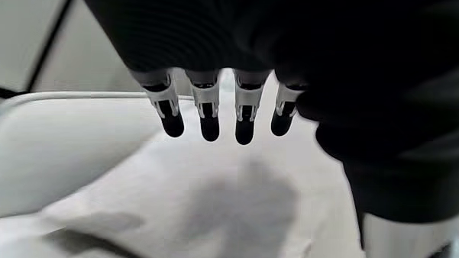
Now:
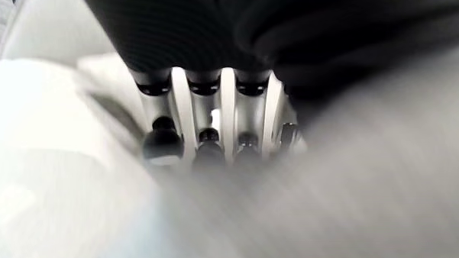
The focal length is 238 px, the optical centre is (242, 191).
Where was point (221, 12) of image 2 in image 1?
on the gripper
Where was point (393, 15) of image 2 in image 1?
on the gripper
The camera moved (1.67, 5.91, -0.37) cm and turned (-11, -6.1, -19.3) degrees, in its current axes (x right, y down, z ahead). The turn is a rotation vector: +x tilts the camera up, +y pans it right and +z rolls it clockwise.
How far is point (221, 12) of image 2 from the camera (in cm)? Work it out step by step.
Same point in image 1: it moves with the camera, so can't triangulate
Depth by eye ≈ 4.5 cm
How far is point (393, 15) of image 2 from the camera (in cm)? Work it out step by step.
Same point in image 1: it moves with the camera, so can't triangulate
Depth by eye ≈ 4.2 cm
